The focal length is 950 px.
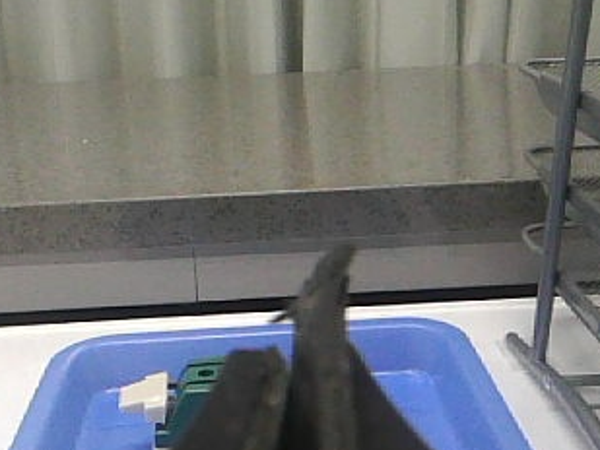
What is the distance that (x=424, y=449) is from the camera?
0.092 meters

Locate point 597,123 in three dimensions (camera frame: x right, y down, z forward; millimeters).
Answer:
(152, -52, 490)

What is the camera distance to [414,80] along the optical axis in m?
1.160

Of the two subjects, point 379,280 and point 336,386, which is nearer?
point 336,386

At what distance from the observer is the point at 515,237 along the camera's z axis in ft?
2.399

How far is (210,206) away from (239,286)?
0.071m

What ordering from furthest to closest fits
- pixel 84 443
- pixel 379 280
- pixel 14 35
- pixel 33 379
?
1. pixel 14 35
2. pixel 379 280
3. pixel 33 379
4. pixel 84 443

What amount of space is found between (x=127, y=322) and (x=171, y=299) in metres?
0.039

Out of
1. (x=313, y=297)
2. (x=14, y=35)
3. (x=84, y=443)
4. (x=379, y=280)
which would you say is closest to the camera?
(x=313, y=297)

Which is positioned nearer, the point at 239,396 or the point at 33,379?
the point at 239,396

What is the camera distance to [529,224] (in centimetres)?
72.8

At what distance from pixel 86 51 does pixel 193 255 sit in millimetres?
610

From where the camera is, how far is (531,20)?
1.266 meters

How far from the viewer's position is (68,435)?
546mm

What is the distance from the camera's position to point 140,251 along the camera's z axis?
2.372 feet

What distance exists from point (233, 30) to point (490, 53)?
34.5cm

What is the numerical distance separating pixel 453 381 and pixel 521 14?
2.640ft

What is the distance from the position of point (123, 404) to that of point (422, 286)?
0.993 ft

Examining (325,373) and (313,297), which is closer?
(325,373)

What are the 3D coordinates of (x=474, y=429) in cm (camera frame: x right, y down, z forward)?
(9.4, 11.0, 52.2)

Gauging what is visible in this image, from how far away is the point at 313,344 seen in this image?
11.1 centimetres

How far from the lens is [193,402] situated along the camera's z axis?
0.509 meters

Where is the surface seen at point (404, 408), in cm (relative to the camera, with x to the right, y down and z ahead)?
(6.2, 10.9, 57.4)
